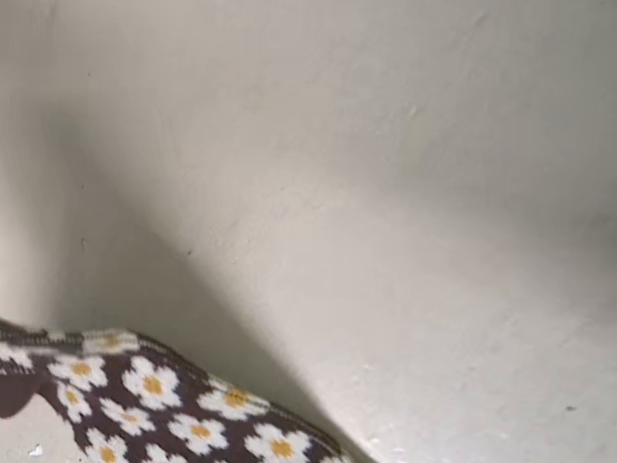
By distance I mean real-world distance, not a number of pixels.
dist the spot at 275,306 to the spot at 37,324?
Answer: 0.113 meters
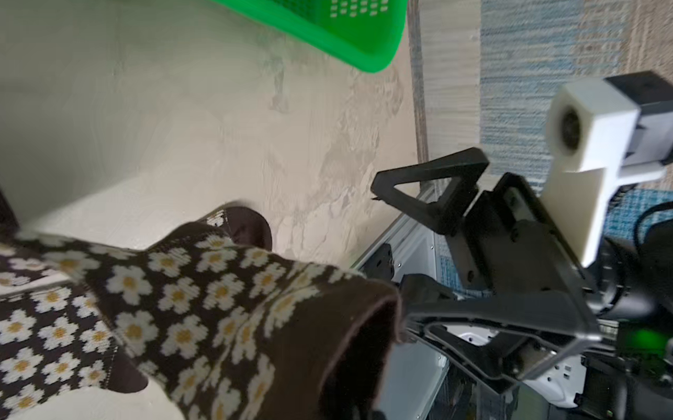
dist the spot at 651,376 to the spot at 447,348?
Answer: 0.173 meters
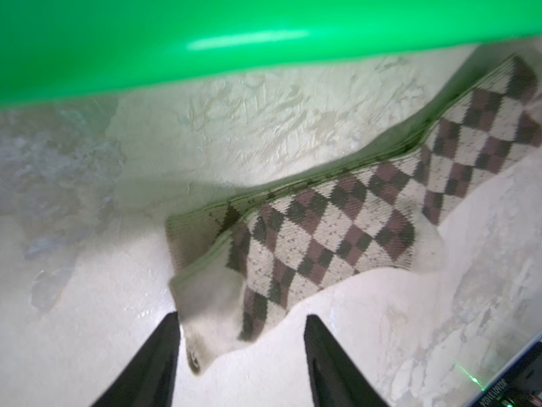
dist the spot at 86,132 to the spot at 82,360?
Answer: 0.116 meters
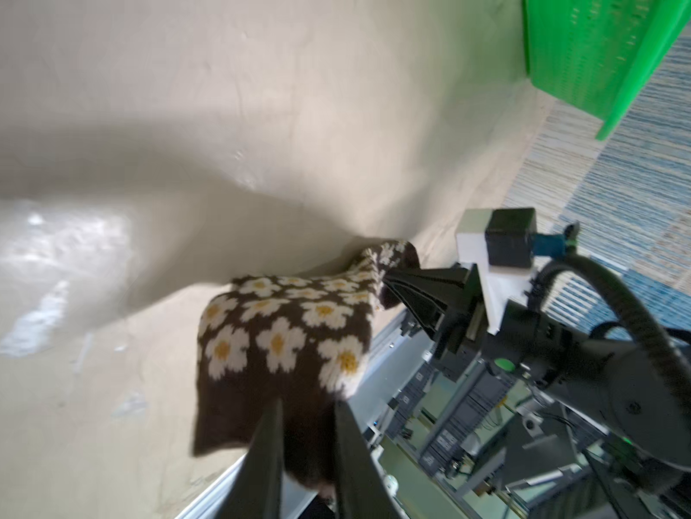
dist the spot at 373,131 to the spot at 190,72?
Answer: 0.109 meters
